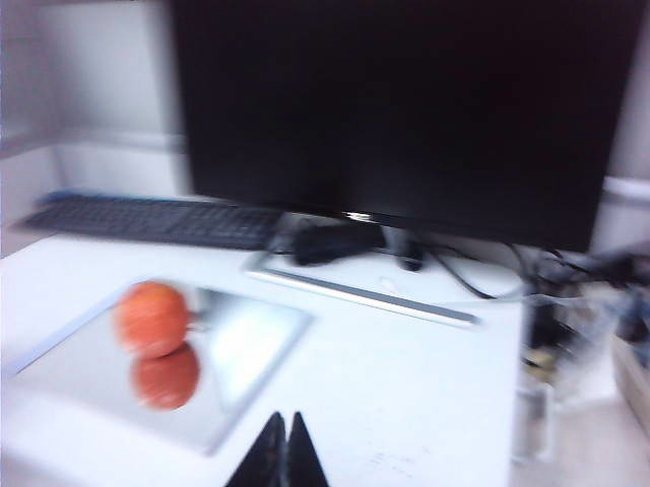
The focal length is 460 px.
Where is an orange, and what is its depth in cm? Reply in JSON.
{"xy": [152, 314], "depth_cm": 44.7}
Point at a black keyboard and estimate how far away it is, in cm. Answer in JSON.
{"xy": [229, 225], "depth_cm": 71.6}
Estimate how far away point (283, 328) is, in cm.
52.0
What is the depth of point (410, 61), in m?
0.462
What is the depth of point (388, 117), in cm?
49.7
